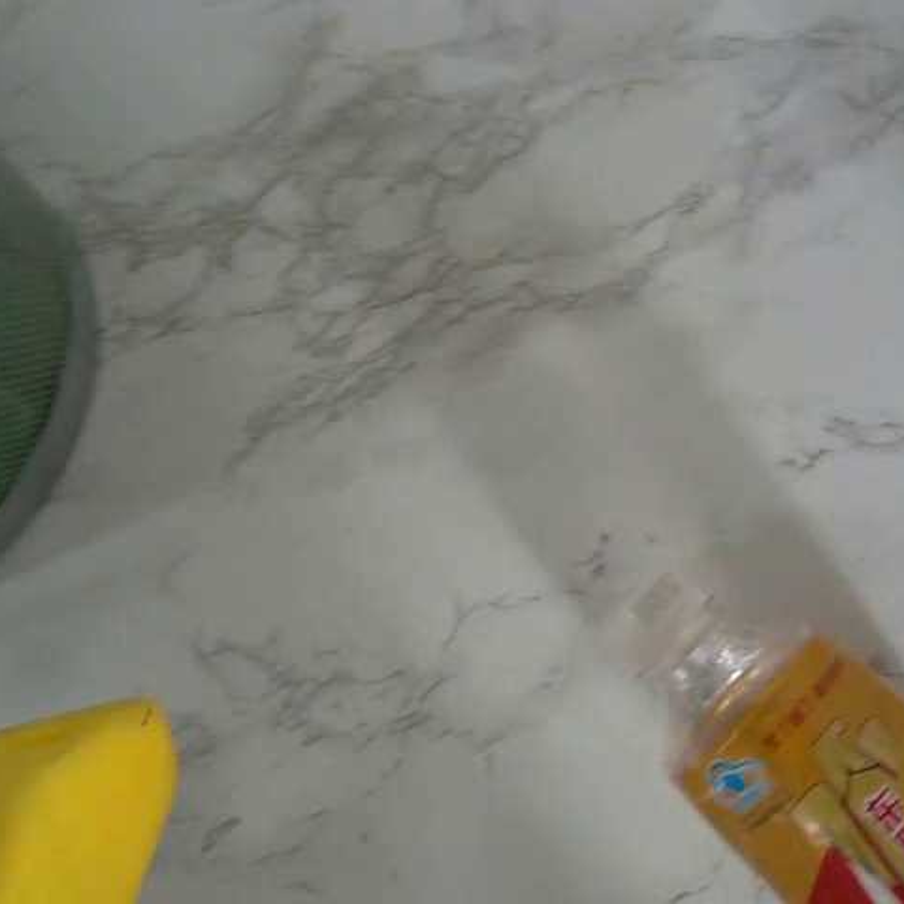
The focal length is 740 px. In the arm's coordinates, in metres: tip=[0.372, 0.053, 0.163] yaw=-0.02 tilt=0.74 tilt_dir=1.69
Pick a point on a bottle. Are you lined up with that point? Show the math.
Bottle: pixel (790, 729)
Spot straight below the gripper: (599, 711)
Gap right in the picture ~ 0.048 m
Gap up in the picture ~ -0.003 m
Picture right, in the arm's axes = (cos(yaw), sin(yaw)) = (cos(-0.02), sin(-0.02)) = (1.000, -0.020)
Picture up, in the arm's axes = (-sin(yaw), cos(yaw)) = (0.020, 1.000)
Move = gap right * picture right + gap up * picture up = 0.048 * (1.000, -0.020) + (-0.003) * (0.020, 1.000) = (0.048, -0.004) m
Target = tip + move = (0.372, 0.053) + (0.048, -0.004) = (0.420, 0.049) m
Length of the move = sqrt(0.048**2 + (-0.004)**2) = 0.048 m
Lined up (within 0.02 m)? 0.048 >= 0.02, so no
